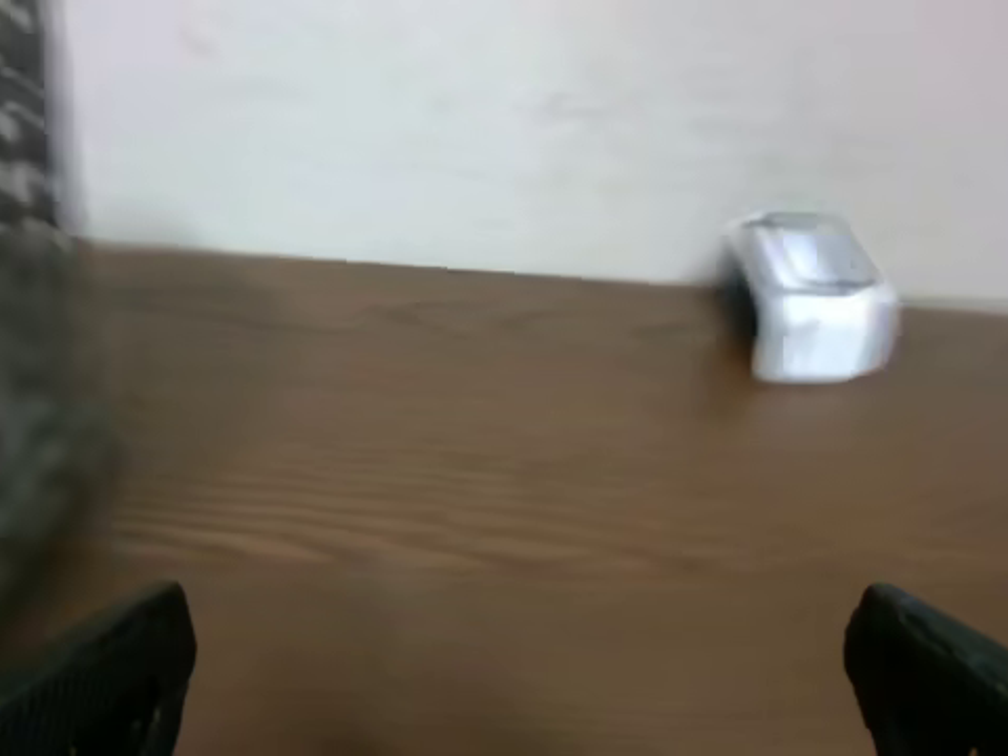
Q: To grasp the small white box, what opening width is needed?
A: 10.3 cm
